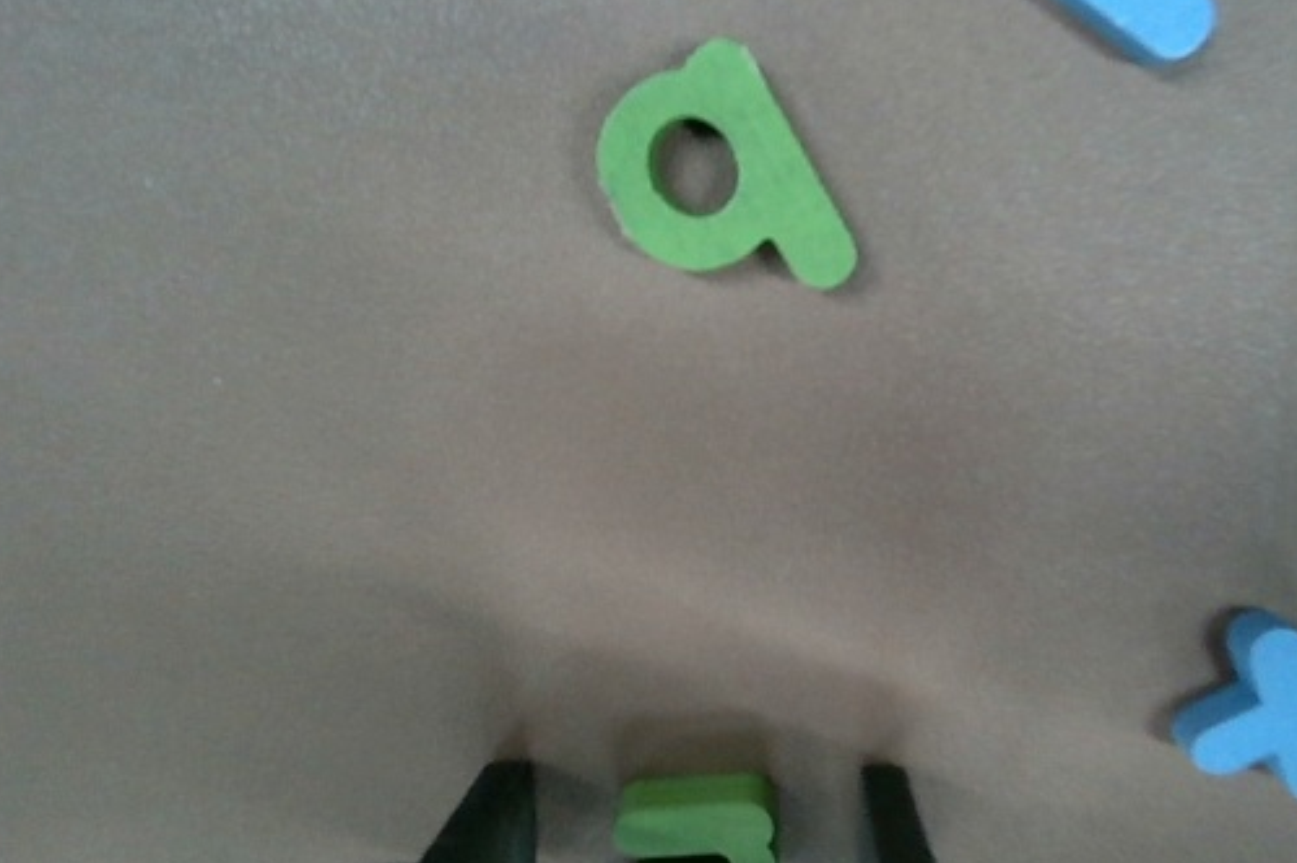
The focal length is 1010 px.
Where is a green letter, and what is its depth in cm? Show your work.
Pixel: (781, 204)
Edges: (632, 241), (801, 148)
Span in the image = √((801 - 632)² + (241 - 148)²) = 193 px
Actual span ≈ 2.3 cm
Depth = focal length × actual span / span in the image = 1010 × 2.3 / 193 = 12.0 cm
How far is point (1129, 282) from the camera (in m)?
0.130
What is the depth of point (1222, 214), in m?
0.127
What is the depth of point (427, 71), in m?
0.122
